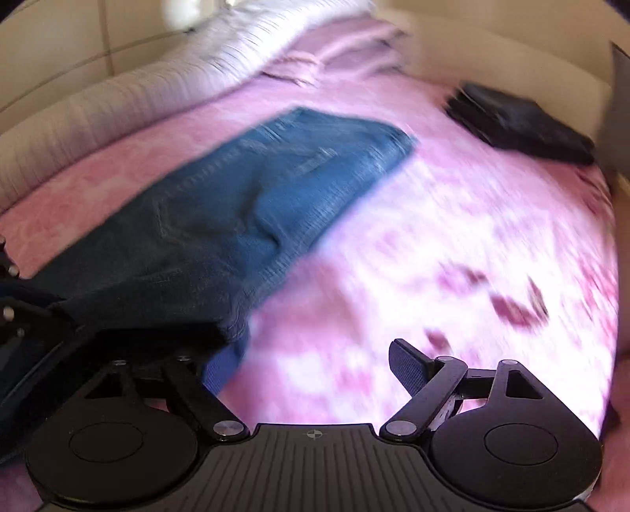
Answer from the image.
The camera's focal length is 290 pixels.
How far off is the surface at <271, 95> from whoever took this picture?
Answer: Looks like 48.3 cm.
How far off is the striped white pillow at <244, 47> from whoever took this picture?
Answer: Looks like 52.2 cm.
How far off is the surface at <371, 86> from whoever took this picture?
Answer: Looks like 53.9 cm.
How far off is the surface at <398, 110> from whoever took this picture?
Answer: Looks like 42.6 cm.
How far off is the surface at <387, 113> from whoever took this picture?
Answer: Looks like 40.8 cm.
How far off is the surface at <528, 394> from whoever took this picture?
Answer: Looks like 6.3 cm.
